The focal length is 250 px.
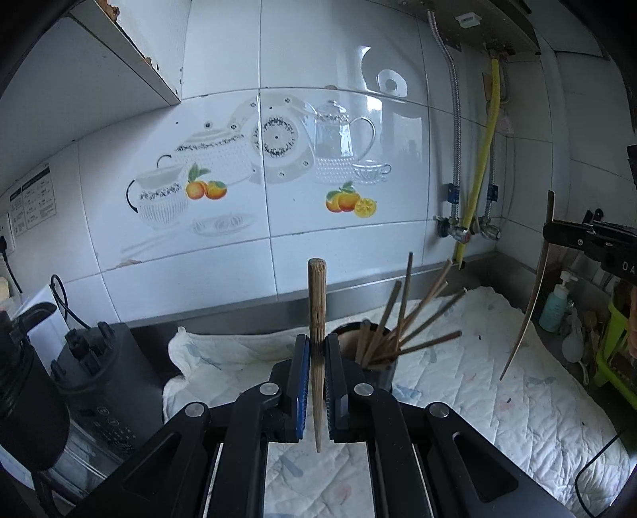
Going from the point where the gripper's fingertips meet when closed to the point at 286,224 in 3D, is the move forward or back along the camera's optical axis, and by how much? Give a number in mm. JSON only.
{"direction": "forward", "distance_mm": 269}

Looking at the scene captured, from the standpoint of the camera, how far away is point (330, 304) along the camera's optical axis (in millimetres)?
465

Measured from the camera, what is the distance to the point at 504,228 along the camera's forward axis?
571mm

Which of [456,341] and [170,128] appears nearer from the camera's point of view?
[170,128]

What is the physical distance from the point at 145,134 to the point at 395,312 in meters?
0.58

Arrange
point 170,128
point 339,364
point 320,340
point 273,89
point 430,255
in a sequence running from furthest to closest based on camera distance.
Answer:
point 430,255 > point 273,89 > point 170,128 > point 320,340 > point 339,364

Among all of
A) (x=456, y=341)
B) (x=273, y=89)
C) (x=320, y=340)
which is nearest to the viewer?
(x=320, y=340)

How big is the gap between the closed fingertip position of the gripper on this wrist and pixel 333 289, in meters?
0.33

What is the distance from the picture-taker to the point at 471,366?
1.260ft

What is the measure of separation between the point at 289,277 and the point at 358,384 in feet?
1.22

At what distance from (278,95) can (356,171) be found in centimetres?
18.9

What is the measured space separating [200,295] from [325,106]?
0.39 meters

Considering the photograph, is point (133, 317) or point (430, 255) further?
point (430, 255)

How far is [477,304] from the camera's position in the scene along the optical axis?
0.54m

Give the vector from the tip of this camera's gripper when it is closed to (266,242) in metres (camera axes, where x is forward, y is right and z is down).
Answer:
(0.271, -0.089, -0.092)

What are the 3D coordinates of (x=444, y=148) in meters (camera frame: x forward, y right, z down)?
(0.428, 0.272, -0.278)

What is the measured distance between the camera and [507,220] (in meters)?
0.55

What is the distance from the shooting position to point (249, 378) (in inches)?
15.77

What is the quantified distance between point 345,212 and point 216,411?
15.71 inches

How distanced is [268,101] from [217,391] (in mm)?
487

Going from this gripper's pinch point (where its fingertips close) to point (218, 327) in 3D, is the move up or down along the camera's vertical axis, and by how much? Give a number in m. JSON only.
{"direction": "down", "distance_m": 0.056}

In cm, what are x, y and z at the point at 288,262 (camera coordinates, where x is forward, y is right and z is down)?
(43.0, -5.4, -2.6)

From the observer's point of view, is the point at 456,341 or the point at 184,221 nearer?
the point at 184,221

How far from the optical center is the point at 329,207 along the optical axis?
16.13 inches

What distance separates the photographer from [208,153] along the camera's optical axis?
1.014 ft

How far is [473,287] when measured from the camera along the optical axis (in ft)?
1.96

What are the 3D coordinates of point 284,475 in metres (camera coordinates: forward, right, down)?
(0.240, -0.045, 0.260)
